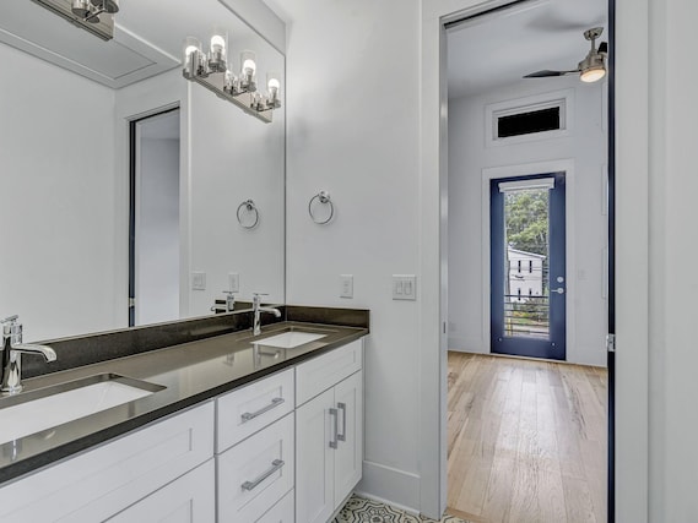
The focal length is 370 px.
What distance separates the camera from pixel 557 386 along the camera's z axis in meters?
3.60

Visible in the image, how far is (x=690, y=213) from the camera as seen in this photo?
1.22m

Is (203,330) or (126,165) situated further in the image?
(203,330)

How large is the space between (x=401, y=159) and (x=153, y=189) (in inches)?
45.6

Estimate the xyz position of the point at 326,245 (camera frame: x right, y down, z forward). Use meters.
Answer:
(-0.12, -0.09, 2.09)

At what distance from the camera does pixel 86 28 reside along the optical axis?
129 centimetres

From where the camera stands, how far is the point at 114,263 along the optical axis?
1434mm

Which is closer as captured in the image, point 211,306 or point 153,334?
point 153,334

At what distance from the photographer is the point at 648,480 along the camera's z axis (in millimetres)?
1367

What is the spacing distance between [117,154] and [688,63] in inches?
78.9

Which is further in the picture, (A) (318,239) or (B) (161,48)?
(A) (318,239)

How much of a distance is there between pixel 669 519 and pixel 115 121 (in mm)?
2456

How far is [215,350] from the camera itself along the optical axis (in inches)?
59.8

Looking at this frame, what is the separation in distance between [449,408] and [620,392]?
71.5 inches

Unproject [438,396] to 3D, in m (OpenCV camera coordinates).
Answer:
(0.42, 0.64, 1.78)

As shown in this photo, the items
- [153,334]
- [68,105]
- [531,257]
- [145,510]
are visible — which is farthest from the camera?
[531,257]

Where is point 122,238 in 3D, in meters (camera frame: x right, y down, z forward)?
(-0.89, -0.09, 1.46)

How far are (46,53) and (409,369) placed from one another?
74.7 inches

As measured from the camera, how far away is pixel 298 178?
2181 millimetres

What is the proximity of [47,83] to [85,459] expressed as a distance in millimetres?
1190

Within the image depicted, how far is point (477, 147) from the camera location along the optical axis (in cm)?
474

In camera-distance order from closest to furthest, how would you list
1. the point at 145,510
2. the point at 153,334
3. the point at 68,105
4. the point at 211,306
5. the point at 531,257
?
the point at 145,510 → the point at 68,105 → the point at 153,334 → the point at 211,306 → the point at 531,257

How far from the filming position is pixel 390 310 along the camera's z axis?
6.26 ft
